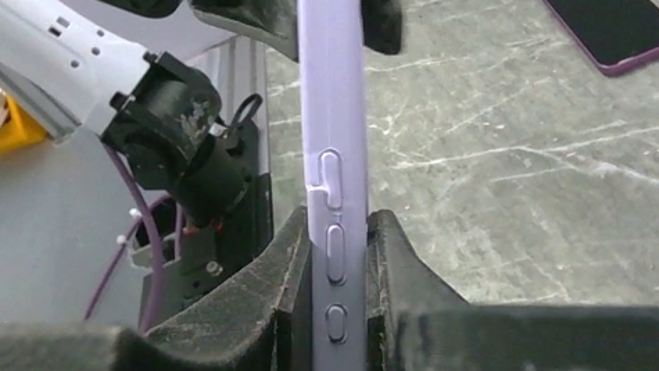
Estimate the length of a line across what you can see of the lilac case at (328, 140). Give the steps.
True size: about 1.2 cm
Edges: (302, 141), (366, 140)
Apparent size = sqrt((366 - 302)^2 + (141 - 140)^2) = 64 px
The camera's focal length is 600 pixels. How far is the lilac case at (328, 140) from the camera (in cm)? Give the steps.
Depth = focal length * true size / apparent size = 600 * 1.2 / 64 = 11.2 cm
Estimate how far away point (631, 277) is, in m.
0.368
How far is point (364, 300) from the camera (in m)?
0.114
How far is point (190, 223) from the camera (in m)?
0.542
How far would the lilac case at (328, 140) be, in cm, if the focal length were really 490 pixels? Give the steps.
Depth = focal length * true size / apparent size = 490 * 1.2 / 64 = 9.2 cm
